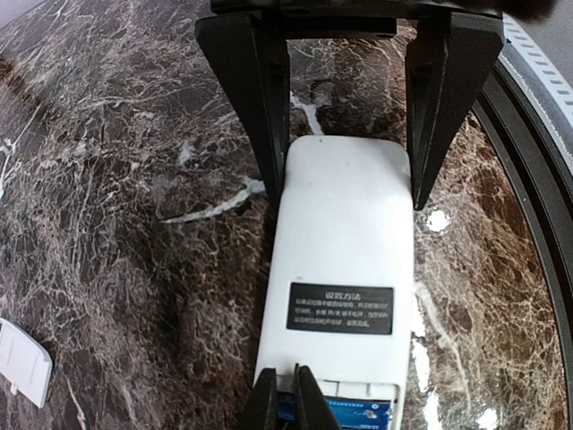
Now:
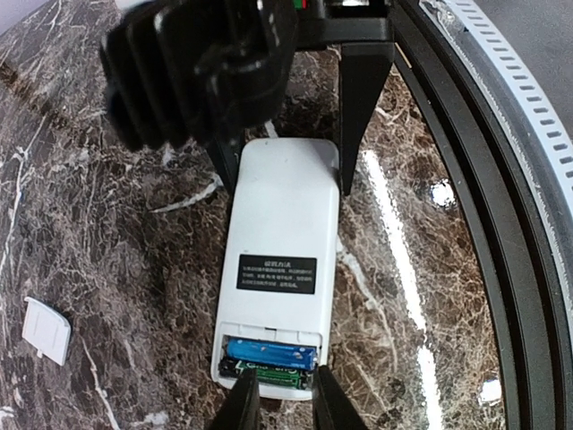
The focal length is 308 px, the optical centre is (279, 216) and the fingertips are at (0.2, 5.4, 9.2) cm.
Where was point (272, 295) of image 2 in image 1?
[336, 337]
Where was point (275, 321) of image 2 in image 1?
[339, 371]
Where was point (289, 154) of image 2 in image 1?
[351, 155]
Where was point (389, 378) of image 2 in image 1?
[461, 427]
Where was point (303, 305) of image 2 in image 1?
[376, 349]
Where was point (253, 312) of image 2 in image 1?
[309, 359]
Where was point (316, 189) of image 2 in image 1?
[387, 200]
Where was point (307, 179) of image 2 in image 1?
[375, 187]
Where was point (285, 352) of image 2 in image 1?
[352, 410]
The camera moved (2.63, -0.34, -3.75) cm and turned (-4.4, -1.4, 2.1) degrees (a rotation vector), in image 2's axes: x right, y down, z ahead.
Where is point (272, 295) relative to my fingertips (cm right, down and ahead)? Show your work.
Same point in image 1: (336, 337)
Lens distortion: small
Without the rotation = (336, 337) rotated by (4.4, 1.4, -2.1) degrees = (346, 309)
Parallax in x = 346 − 272 = 74 px
Pixels from centre = 346 − 279 = 67 px
Depth = (focal length × move right − pixels from centre × move ahead) ÷ parallax = (308 × 2.63 − 67 × (-3.75)) ÷ 74 = (810.04 − (-251.25)) ÷ 74 = 1061.29 ÷ 74 = 14.3 cm
Right of the camera = (x − centre x) × depth ÷ focal length = (272 − 279) × 14.3 ÷ 308 = -0.3 cm
Down from the camera = (y − centre y) × depth ÷ focal length = (295 − 216) × 14.3 ÷ 308 = 3.7 cm
Offset = (right, down, depth) − fingertips = (-0.3, 3.7, 14.3) − (0.2, 5.4, 9.2) = (-0.5, -1.7, 5.1) cm
If I closed now, would that point be between the fingertips? no
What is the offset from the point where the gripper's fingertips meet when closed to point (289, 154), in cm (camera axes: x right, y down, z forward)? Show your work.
Same point in image 1: (351, 155)
Lens distortion: small
Without the rotation = (351, 155) rotated by (4.4, 1.4, -2.1) degrees = (358, 127)
Parallax in x = 358 − 289 = 69 px
Pixels from centre = 358 − 279 = 79 px
Depth = (focal length × move right − pixels from centre × move ahead) ÷ parallax = (308 × 2.63 − 79 × (-3.75)) ÷ 69 = (810.04 − (-296.25)) ÷ 69 = 1106.29 ÷ 69 = 16.0 cm
Right of the camera = (x − centre x) × depth ÷ focal length = (289 − 279) × 16.0 ÷ 308 = 0.5 cm
Down from the camera = (y − centre y) × depth ÷ focal length = (154 − 216) × 16.0 ÷ 308 = -3.2 cm
Offset = (right, down, depth) − fingertips = (0.5, -3.2, 16.0) − (0.2, 5.4, 9.2) = (0.3, -8.6, 6.8) cm
If I closed now, would that point be between the fingertips? no
